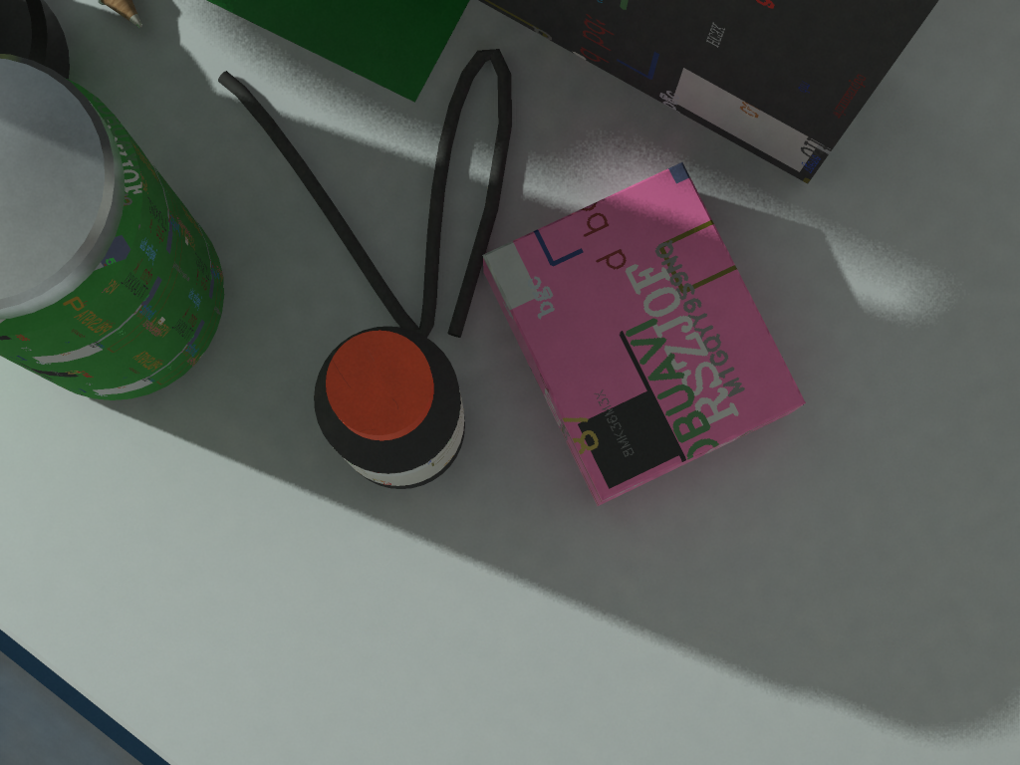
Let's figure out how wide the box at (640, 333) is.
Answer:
7.6 centimeters, roughly.
